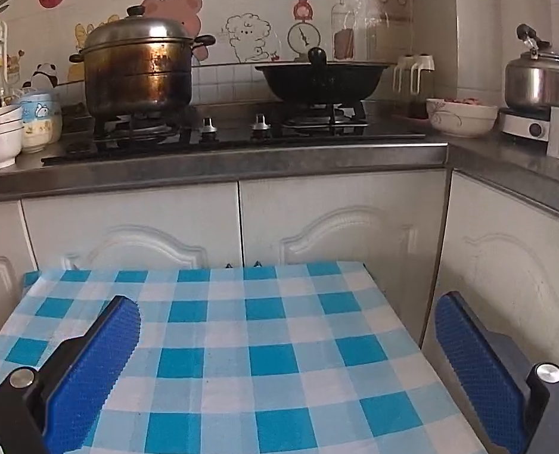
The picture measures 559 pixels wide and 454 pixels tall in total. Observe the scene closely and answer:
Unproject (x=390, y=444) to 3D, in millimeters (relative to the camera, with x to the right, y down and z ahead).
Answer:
(107, 219, 308)

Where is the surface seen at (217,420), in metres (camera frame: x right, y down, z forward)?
(-0.066, 0.204, 0.344)

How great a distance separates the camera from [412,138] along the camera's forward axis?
656 mm

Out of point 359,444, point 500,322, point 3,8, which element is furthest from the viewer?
point 3,8

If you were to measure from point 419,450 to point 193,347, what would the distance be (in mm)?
298

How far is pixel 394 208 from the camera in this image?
68.1 cm

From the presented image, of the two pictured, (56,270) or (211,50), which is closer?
(56,270)

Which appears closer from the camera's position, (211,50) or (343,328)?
(343,328)

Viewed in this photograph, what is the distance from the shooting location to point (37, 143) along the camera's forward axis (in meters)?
0.682

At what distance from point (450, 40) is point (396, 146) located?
0.533 meters

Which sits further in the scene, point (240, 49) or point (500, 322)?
point (240, 49)

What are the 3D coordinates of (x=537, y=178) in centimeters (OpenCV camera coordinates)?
(36.1, -6.1, 42.0)

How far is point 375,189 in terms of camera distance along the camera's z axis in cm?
65.9

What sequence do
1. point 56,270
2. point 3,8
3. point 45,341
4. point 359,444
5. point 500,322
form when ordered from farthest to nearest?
point 3,8
point 56,270
point 500,322
point 45,341
point 359,444

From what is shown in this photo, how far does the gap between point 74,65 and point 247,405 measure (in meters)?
1.058

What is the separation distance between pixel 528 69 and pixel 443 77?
1.116 ft

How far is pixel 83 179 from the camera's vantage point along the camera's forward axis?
536mm

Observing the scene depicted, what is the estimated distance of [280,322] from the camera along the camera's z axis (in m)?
0.507

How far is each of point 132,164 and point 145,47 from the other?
0.274m

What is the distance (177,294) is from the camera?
565mm

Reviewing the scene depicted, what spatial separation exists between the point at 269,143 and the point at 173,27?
0.356m

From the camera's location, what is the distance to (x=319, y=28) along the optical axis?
1009 millimetres

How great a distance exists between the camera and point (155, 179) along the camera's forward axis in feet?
1.833
